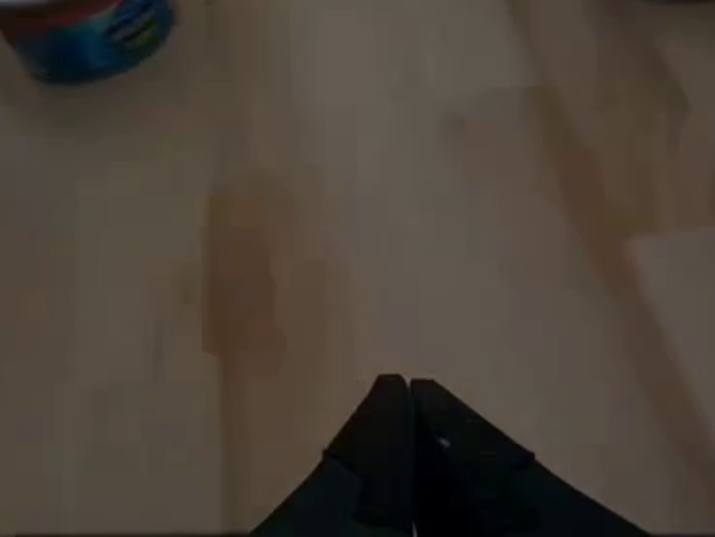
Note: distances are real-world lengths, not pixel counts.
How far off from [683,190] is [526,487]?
0.603 ft

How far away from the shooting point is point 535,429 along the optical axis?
17.7cm

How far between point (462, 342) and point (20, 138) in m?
0.21

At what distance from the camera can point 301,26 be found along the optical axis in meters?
0.29

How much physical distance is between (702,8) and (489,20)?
0.287 feet

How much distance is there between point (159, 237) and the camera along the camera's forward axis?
0.23m

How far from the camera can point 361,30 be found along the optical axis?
0.28 metres

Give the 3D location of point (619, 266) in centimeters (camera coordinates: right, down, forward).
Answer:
(8.5, 0.0, 20.3)

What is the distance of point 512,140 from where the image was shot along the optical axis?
23.8 centimetres

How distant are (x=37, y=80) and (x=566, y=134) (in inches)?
9.25

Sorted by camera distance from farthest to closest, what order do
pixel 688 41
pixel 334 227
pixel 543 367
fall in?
1. pixel 688 41
2. pixel 334 227
3. pixel 543 367

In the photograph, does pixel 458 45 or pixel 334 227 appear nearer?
pixel 334 227

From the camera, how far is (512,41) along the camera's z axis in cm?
26.8

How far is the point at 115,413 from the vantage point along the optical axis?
196 mm

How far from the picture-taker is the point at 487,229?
0.713 feet

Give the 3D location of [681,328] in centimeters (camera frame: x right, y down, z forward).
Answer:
(9.9, 1.8, 18.9)

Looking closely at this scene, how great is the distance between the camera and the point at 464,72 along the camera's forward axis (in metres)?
0.26

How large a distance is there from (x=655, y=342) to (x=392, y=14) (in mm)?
184

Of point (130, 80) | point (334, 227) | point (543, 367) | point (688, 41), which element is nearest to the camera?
point (543, 367)

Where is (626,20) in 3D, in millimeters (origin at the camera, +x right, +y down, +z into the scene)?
(113, -104, 267)

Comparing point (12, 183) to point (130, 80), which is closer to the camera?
point (12, 183)

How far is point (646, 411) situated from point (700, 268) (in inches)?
2.14

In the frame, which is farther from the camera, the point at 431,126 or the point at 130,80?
the point at 130,80
